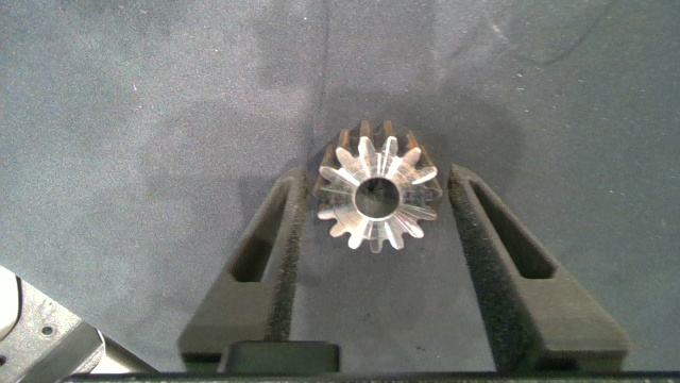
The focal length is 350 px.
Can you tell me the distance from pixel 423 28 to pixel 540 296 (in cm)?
9.0

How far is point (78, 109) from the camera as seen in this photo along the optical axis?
13.4cm

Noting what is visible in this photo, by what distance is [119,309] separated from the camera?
174mm

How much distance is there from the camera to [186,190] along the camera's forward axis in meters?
0.146

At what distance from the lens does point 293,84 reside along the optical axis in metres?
0.126

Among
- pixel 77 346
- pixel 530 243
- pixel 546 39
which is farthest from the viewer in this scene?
pixel 77 346

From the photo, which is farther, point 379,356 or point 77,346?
point 77,346

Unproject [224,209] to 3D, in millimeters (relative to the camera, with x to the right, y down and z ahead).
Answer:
(-51, 7, 148)

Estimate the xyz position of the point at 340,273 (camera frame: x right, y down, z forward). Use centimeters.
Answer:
(-0.2, 3.7, 15.8)

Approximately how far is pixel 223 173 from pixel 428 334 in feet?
0.403

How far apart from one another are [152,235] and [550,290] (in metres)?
0.155

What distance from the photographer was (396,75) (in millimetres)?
122

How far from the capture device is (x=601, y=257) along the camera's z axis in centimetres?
14.7

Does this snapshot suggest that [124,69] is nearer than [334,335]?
Yes

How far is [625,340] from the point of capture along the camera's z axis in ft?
0.206

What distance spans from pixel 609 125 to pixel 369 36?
0.093 m

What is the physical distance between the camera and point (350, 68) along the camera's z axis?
0.401 feet

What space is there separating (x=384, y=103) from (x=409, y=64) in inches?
0.63

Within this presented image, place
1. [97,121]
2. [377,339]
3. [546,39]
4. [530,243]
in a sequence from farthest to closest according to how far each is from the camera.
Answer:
[377,339] → [97,121] → [546,39] → [530,243]

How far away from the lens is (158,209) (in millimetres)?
150

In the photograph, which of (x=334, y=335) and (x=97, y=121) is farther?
(x=334, y=335)

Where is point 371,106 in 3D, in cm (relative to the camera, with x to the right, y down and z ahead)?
(1.0, -3.1, 12.7)

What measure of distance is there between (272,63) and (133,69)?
0.173 feet
